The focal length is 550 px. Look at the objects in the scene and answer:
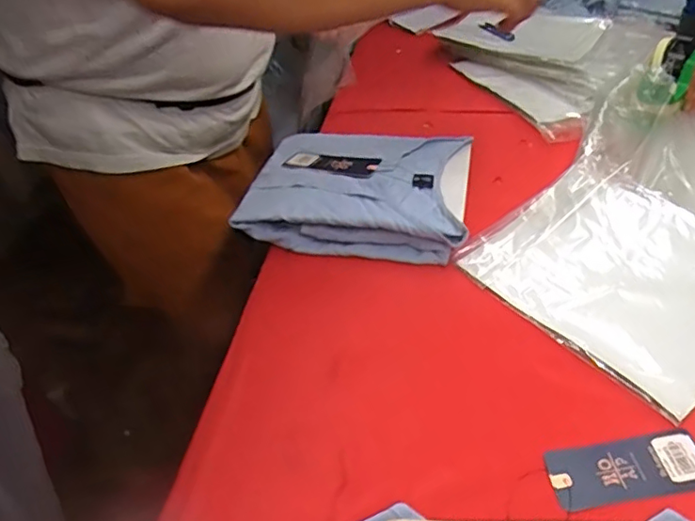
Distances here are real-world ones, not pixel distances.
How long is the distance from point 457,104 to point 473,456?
0.619 m

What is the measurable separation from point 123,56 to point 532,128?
54.2 cm

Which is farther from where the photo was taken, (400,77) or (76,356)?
(76,356)

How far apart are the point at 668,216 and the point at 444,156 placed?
0.867 feet

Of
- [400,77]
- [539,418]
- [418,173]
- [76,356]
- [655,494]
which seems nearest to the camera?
[655,494]

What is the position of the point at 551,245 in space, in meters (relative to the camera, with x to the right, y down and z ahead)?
(0.217, -0.015, 0.573)

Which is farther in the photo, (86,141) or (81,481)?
(81,481)

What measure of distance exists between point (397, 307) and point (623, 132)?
39.9cm

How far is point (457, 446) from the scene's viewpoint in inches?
16.89

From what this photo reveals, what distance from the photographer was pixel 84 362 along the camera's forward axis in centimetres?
161.7

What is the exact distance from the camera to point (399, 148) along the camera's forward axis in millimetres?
721

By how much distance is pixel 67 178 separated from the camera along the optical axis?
74.3 centimetres

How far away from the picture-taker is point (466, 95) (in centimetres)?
89.5

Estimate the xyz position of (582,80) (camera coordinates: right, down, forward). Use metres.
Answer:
(0.366, -0.280, 0.834)

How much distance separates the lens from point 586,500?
1.296ft

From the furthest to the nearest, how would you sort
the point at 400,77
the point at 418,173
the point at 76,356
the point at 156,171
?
the point at 76,356 > the point at 400,77 > the point at 156,171 > the point at 418,173

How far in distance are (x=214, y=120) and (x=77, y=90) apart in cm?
17.0

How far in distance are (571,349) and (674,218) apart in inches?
8.19

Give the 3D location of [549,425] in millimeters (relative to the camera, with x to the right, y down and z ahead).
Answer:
(164, 134, 437)

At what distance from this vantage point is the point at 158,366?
1.587 meters

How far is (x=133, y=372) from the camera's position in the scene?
160.5 centimetres

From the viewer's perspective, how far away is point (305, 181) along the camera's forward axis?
67.6cm

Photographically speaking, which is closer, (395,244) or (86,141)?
(395,244)
